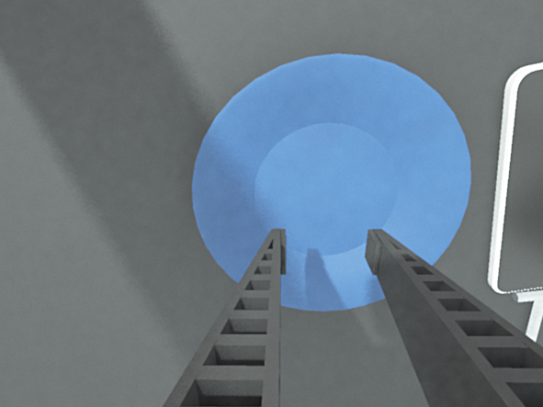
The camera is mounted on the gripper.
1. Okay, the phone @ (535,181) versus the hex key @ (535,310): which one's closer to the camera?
The phone
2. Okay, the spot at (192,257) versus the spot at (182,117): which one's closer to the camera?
The spot at (182,117)
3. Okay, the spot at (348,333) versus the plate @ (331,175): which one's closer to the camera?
The plate @ (331,175)
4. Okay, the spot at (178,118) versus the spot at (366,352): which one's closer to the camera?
The spot at (178,118)
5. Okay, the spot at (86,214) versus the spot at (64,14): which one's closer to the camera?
The spot at (64,14)
